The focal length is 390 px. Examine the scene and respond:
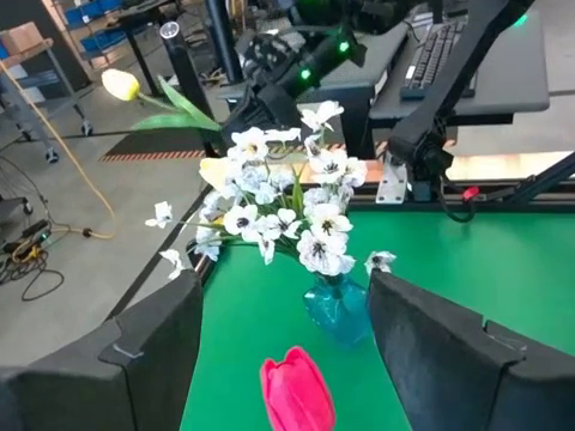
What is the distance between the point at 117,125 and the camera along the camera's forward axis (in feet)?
13.699

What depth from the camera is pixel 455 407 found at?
0.071 meters

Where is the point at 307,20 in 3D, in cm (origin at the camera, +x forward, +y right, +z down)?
(48.2, 2.3, -24.0)

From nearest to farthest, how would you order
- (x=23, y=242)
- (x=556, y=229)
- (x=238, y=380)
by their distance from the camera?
(x=238, y=380), (x=556, y=229), (x=23, y=242)

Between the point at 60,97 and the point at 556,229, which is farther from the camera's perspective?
the point at 60,97

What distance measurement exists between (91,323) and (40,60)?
3345mm

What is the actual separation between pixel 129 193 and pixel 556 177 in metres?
2.795

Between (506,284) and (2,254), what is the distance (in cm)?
311.2

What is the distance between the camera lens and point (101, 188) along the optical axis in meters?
3.086

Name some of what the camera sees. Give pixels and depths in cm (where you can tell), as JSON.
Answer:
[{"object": "red bud", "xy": [294, 389], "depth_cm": 17.8}, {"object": "yellow tulip", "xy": [121, 83]}]

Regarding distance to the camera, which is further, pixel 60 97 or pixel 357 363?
pixel 60 97

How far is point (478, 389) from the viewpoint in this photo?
0.215 feet

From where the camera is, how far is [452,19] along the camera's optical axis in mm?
1207

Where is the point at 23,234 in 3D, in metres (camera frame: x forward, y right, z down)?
(2.734, -1.991, 0.140)

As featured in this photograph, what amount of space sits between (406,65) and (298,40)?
684 mm

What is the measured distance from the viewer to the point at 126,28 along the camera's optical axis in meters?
4.054

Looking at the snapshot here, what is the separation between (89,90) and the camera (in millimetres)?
5293

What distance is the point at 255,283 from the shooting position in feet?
2.252
